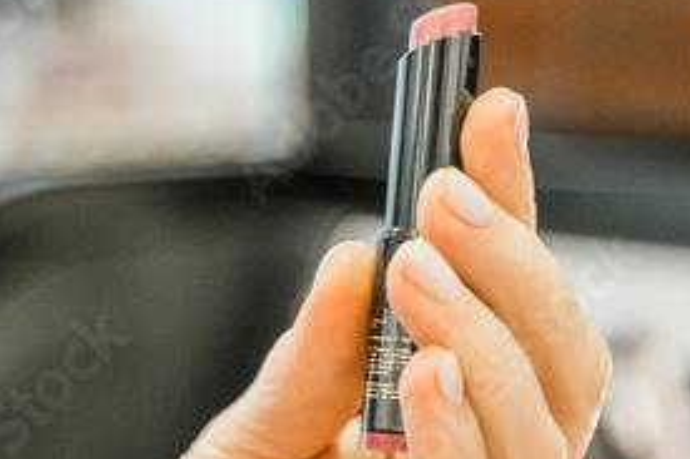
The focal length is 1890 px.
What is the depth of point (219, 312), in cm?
49.2
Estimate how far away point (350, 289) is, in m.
0.33
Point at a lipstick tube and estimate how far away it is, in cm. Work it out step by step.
Pixel: (412, 164)
Endpoints: (367, 445), (447, 8)
Apparent span = √((447 − 367)² + (445 − 8)²) = 444 px
Physical span ≈ 7.8 cm
Depth = focal length × physical span ÷ apparent span = 1890 × 7.8 ÷ 444 = 33.2 cm
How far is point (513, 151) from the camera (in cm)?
32.5
